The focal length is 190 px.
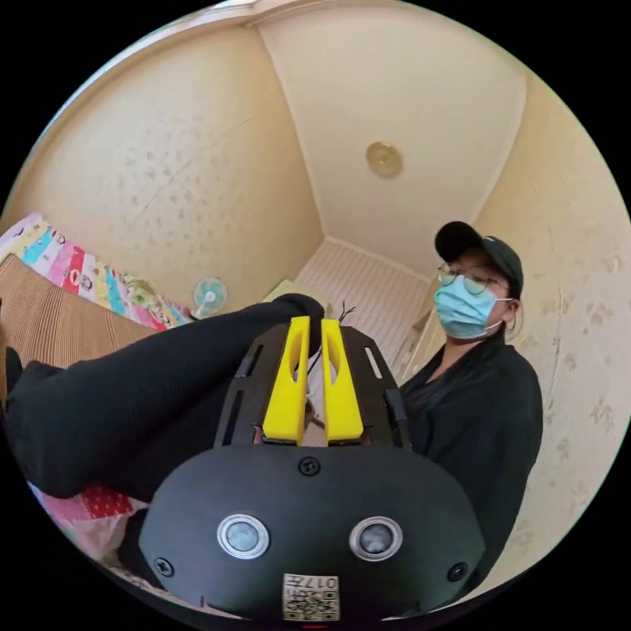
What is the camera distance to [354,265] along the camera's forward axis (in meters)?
2.912

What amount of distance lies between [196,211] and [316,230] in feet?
6.051

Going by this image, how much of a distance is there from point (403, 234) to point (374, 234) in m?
0.429

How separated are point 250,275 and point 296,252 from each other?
2.752 ft

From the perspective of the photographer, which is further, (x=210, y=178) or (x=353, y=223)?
(x=353, y=223)

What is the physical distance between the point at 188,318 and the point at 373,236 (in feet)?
8.451

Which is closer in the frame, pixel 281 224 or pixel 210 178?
pixel 210 178

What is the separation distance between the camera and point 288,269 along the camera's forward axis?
8.716 ft

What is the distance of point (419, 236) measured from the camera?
2.028 m

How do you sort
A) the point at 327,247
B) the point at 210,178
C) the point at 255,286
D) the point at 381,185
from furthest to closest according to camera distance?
1. the point at 327,247
2. the point at 255,286
3. the point at 381,185
4. the point at 210,178

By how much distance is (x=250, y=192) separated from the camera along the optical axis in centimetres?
149.6

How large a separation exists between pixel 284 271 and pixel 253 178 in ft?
4.468

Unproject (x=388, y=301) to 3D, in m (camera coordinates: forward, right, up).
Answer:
(2.721, 1.079, 0.316)

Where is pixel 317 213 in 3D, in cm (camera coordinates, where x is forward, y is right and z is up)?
(247.7, -0.4, 159.9)

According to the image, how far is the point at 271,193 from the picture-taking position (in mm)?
1692

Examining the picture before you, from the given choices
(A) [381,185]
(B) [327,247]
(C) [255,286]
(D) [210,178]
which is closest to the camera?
(D) [210,178]

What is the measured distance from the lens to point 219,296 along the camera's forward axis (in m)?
1.575

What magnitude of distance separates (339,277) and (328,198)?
3.934 feet

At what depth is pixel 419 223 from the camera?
1.851 m

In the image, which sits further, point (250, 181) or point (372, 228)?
point (372, 228)

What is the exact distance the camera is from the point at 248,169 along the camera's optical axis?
131.1cm

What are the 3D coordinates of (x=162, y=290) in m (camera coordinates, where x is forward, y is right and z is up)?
(1.290, -1.388, 0.277)

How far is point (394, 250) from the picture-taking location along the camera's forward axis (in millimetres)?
2554
